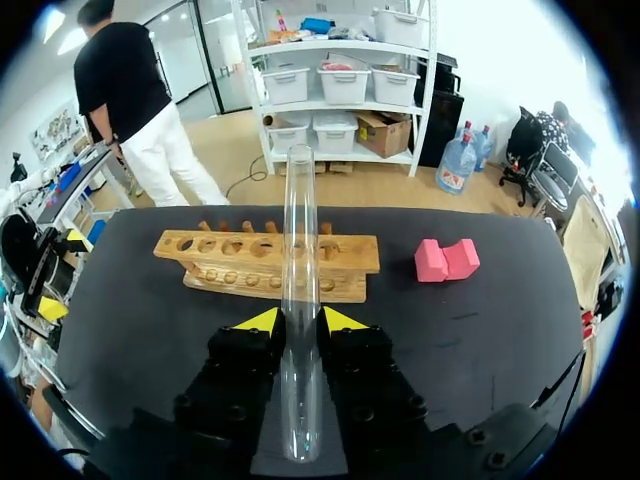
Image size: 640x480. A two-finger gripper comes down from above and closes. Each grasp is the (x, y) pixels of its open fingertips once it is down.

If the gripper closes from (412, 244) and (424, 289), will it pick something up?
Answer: Yes

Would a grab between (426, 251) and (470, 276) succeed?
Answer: No

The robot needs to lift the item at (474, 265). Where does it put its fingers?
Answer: [[440, 245], [449, 285]]

